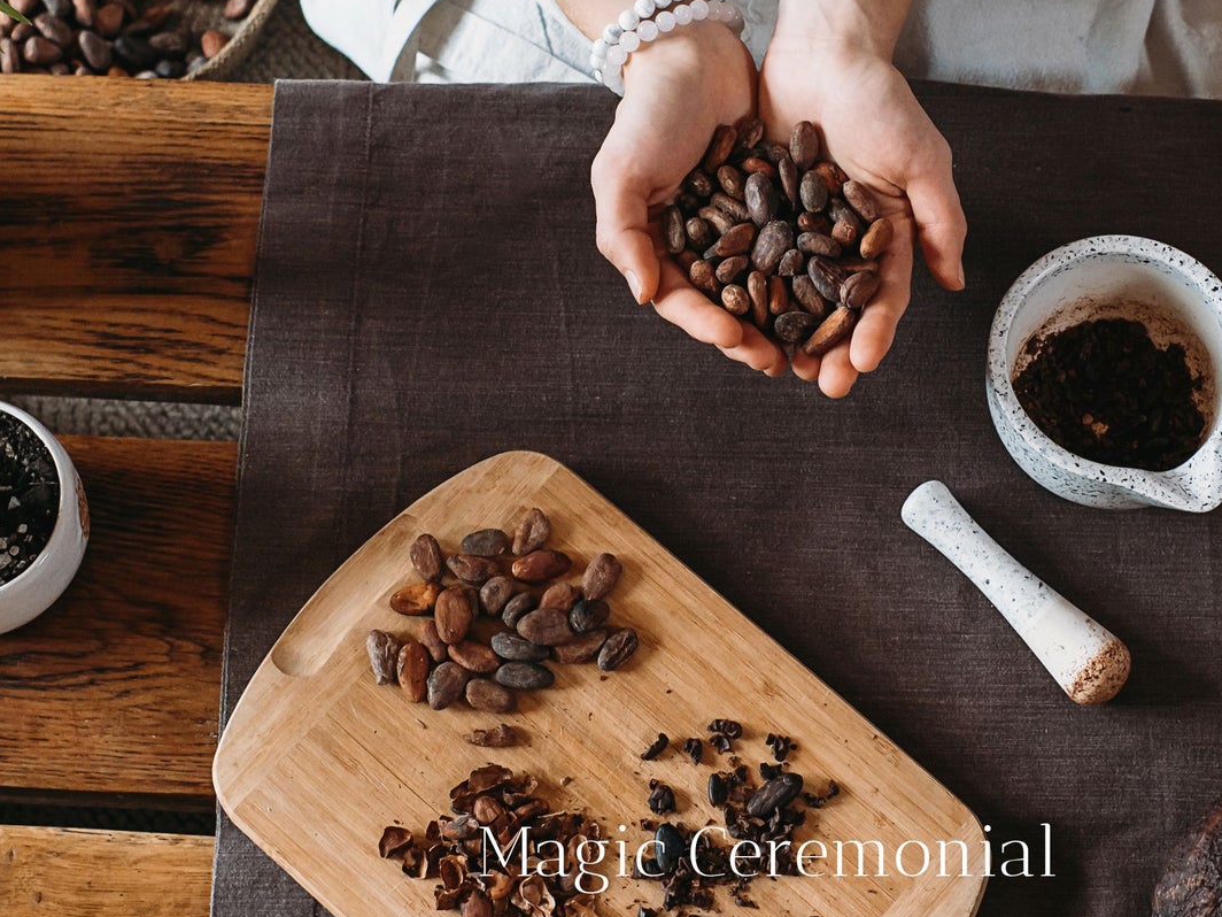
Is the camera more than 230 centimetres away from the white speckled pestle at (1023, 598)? no
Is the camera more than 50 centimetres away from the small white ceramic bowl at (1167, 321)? yes
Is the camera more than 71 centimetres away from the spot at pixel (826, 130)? yes
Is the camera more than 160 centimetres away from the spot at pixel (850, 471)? no
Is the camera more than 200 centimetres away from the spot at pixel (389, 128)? no
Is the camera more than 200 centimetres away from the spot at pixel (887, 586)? no
